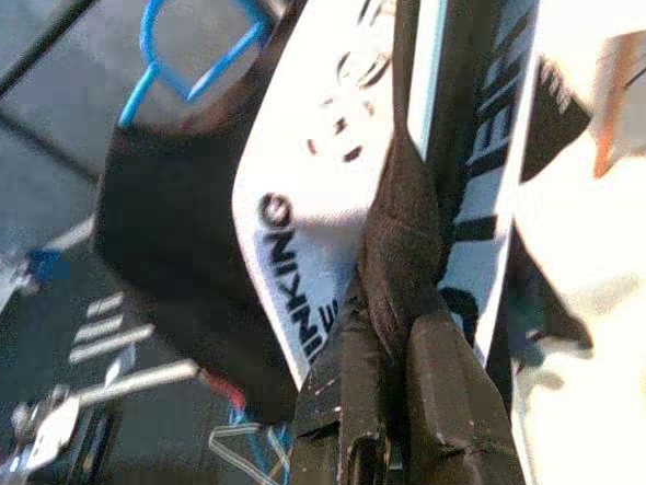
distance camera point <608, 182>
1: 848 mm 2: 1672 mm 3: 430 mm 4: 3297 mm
1
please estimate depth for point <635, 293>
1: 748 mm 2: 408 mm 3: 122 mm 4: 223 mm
1
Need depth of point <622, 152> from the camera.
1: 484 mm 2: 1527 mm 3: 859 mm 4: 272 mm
3
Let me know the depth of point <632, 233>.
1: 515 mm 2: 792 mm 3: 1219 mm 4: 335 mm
2
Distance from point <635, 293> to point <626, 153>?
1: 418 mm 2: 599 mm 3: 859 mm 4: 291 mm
4
